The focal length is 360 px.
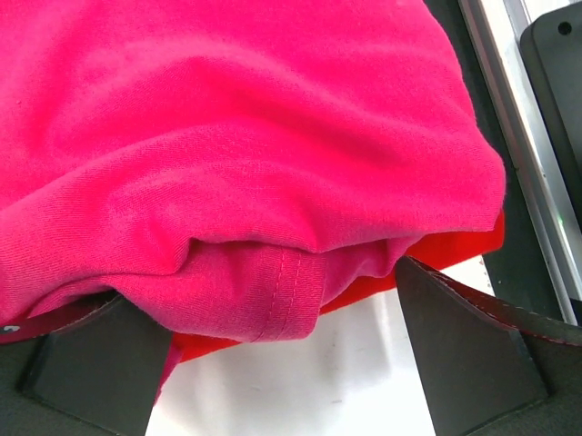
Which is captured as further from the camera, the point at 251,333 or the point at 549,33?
the point at 549,33

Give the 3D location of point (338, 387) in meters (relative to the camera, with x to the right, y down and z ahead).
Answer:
(0.022, 0.079, 0.172)

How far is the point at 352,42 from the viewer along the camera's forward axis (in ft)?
0.368

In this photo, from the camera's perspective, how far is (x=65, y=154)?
102mm

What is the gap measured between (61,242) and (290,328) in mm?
64

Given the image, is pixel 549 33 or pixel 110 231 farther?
pixel 549 33

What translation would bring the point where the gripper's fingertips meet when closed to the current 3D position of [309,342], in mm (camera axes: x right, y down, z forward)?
(10, 41, 23)

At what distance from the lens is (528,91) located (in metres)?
0.165

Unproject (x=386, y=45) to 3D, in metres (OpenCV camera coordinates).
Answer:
(0.030, -0.057, 0.113)

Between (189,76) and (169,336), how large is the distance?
0.297 feet

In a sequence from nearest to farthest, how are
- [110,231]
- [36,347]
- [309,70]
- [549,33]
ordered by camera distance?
[36,347], [110,231], [309,70], [549,33]

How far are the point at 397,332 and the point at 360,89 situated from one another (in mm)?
117

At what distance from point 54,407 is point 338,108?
0.097m

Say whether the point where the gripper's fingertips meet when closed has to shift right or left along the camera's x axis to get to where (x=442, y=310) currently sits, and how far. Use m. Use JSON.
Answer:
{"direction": "right", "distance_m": 0.045}

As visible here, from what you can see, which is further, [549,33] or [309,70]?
[549,33]

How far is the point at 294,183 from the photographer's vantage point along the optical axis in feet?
0.320

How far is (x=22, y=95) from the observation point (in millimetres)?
106

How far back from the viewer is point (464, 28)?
0.579 feet

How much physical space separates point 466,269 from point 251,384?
4.64 inches

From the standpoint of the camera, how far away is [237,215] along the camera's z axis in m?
0.093

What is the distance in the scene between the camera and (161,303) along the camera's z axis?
0.304 feet

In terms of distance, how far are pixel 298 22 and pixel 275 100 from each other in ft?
0.105

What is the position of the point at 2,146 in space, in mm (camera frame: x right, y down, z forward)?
(-85, -23, 103)

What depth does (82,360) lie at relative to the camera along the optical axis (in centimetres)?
7.9

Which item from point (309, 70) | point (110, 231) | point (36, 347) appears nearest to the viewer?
point (36, 347)

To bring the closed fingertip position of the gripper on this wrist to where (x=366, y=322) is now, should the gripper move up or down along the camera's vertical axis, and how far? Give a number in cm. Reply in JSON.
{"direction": "down", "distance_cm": 3.1}

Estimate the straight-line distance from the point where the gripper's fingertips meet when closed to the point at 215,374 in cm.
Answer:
7.2
